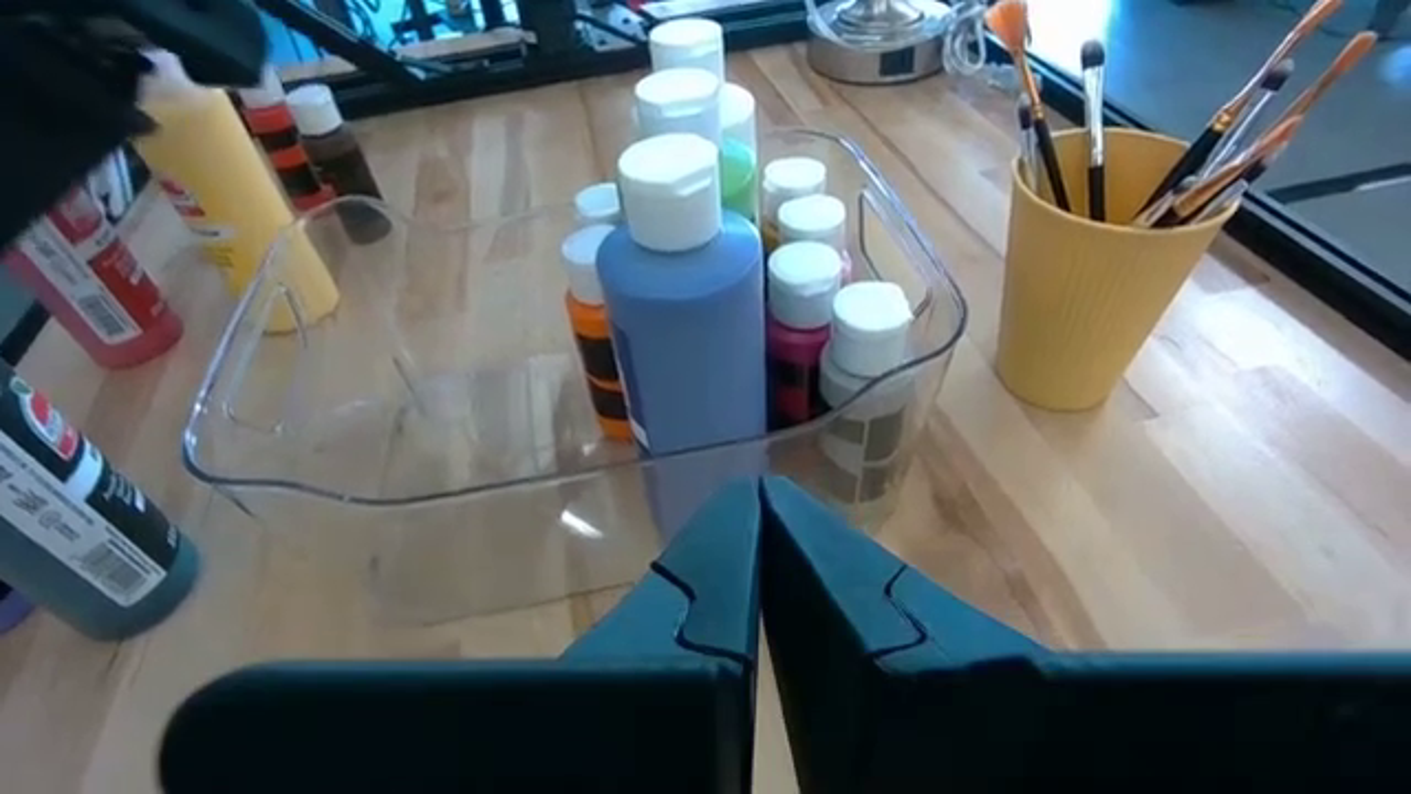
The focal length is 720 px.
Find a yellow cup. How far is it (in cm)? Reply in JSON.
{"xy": [1094, 274], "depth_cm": 27.3}
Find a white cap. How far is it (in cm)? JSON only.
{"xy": [669, 164], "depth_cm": 19.1}
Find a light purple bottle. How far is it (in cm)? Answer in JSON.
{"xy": [677, 256], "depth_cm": 20.2}
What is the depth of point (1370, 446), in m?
0.30
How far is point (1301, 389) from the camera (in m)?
0.33
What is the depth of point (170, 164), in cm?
35.1
